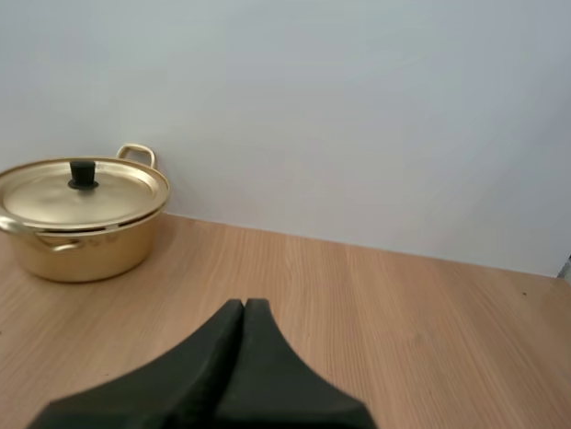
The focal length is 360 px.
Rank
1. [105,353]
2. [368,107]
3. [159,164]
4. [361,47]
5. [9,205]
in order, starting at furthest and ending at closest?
1. [159,164]
2. [368,107]
3. [361,47]
4. [9,205]
5. [105,353]

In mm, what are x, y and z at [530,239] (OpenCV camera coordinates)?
(336, 35, 483)

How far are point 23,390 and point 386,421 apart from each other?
26.3cm

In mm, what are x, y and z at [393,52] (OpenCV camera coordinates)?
(117, -175, 384)

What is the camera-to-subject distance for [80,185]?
1.149 feet

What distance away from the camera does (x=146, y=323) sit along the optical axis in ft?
1.031

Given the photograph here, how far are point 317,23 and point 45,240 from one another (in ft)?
1.089

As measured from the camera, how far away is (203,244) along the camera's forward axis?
44.0 cm

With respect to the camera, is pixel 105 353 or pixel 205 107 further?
pixel 205 107

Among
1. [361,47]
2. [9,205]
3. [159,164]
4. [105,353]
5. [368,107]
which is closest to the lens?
[105,353]

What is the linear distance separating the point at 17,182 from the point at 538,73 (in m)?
0.559

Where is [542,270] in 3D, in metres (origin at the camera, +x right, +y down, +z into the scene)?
(0.370, 0.080, 0.506)

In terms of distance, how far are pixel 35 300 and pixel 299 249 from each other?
28.6 centimetres

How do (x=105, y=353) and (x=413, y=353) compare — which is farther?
(x=413, y=353)

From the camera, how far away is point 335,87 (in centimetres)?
40.4

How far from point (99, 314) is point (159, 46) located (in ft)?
0.940

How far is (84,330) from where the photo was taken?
296 millimetres

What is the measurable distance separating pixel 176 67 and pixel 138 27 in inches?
2.14

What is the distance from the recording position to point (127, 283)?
1.170 feet

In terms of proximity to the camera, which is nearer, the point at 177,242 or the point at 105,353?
the point at 105,353

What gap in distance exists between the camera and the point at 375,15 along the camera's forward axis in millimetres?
368

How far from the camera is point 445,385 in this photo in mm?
310

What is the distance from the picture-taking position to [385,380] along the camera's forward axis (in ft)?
0.998
